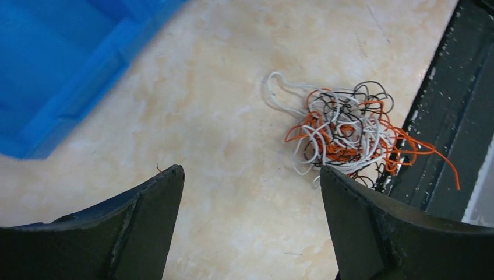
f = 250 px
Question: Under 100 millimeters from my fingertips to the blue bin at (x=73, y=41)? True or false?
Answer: False

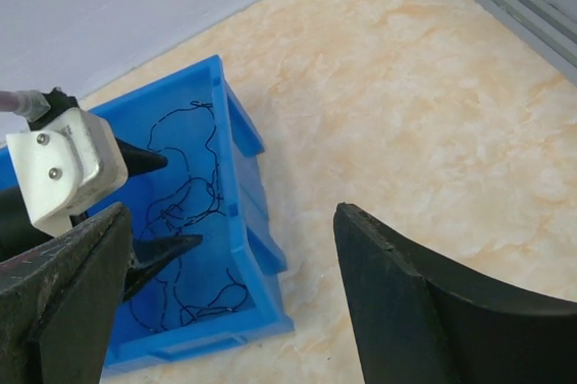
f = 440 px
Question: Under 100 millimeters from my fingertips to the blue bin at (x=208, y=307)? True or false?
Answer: False

